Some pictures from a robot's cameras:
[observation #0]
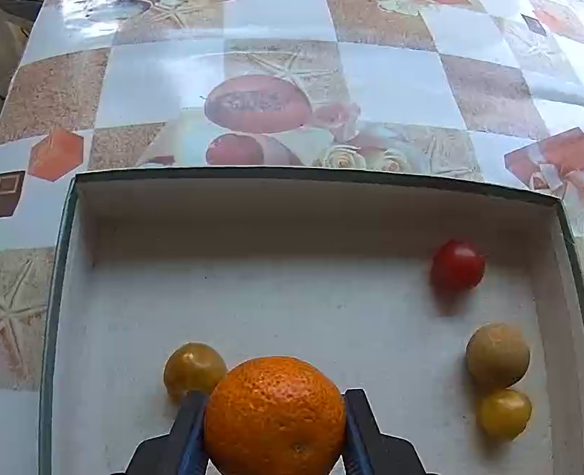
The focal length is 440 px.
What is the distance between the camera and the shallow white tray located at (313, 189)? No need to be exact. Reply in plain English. Around 17 centimetres.
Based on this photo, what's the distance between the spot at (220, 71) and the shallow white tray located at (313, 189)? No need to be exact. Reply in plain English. Looks like 10 centimetres.
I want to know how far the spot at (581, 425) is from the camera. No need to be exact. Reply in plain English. The depth is 15 centimetres.
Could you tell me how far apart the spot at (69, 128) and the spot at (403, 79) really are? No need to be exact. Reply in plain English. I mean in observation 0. Straight line: 18 centimetres.
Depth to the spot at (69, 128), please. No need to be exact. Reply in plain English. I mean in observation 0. That's 20 centimetres.
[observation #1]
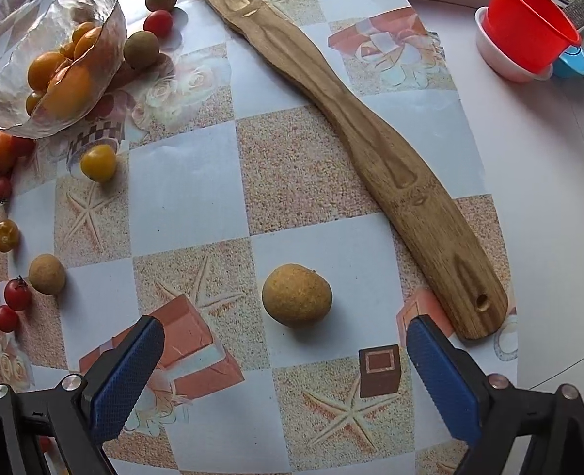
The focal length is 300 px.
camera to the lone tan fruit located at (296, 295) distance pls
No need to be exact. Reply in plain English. It's roughly 11 centimetres from the lens.
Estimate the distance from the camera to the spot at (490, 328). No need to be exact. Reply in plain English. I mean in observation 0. Somewhere near 16 centimetres.
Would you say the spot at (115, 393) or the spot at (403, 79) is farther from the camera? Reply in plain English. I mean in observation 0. That's the spot at (403, 79).
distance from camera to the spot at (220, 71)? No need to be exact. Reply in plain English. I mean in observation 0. The spot at (220, 71) sits about 23 centimetres away.
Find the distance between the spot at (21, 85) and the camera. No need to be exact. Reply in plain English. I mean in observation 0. I'd estimate 21 centimetres.
